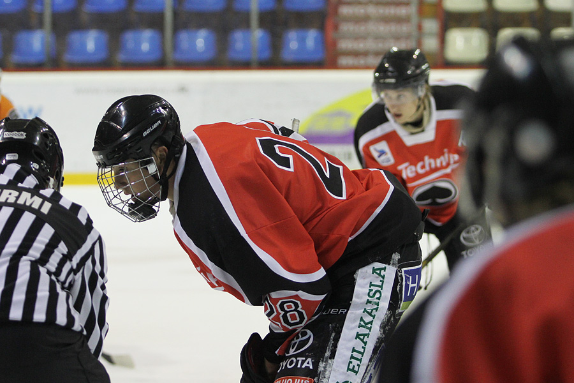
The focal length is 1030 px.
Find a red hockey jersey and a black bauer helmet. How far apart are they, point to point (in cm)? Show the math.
Red hockey jersey: pixel (282, 218), depth ~ 229.8 cm
Black bauer helmet: pixel (136, 148), depth ~ 238.8 cm
Offset across the image ~ 37.7 cm
Depth offset = 238.8 - 229.8 = 9.0 cm
Straight-line distance = sqrt(offset across the image**2 + depth offset**2) = sqrt(37.7**2 + 9.0**2) = 38.8 cm
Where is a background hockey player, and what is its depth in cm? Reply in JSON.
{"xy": [421, 145], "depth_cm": 371.1}
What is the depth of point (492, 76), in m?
1.393
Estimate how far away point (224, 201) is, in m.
2.297
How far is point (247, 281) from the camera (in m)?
2.309
